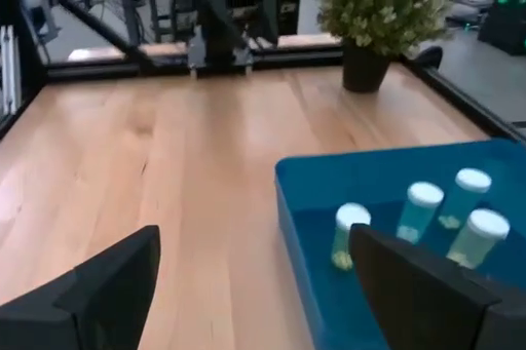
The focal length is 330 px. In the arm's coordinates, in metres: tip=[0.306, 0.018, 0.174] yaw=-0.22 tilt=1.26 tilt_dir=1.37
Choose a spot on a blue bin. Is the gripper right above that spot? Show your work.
Blue bin: at (326, 181)
Spot straight below the gripper: below the picture
Gap right in the picture ≈ 0.082 m
Gap up in the picture ≈ 0.204 m
Picture right, in the arm's axes = (cos(yaw), sin(yaw)) = (cos(-0.22), sin(-0.22)) = (0.976, -0.218)
Picture up, in the arm's axes = (-sin(yaw), cos(yaw)) = (0.218, 0.976)
Move = gap right * picture right + gap up * picture up = 0.082 * (0.976, -0.218) + 0.204 * (0.218, 0.976) = (0.125, 0.181) m
Target = tip + move = (0.306, 0.018) + (0.125, 0.181) = (0.431, 0.199) m
Length of the move = sqrt(0.125^2 + 0.181^2) = 0.220 m
Lined up (within 0.02 m)? 0.220 >= 0.02, so no
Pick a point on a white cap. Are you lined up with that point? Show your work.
White cap: at (352, 215)
Spot straight below the gripper: below the picture
Gap right in the picture ≈ 0.083 m
Gap up in the picture ≈ 0.124 m
Picture right, in the arm's axes = (cos(yaw), sin(yaw)) = (cos(-0.22), sin(-0.22)) = (0.976, -0.218)
Picture up, in the arm's axes = (-sin(yaw), cos(yaw)) = (0.218, 0.976)
Move = gap right * picture right + gap up * picture up = 0.083 * (0.976, -0.218) + 0.124 * (0.218, 0.976) = (0.108, 0.103) m
Target = tip + move = (0.306, 0.018) + (0.108, 0.103) = (0.414, 0.121) m
Length of the move = sqrt(0.108^2 + 0.103^2) = 0.149 m
Lined up (within 0.02 m)? 0.149 >= 0.02, so no
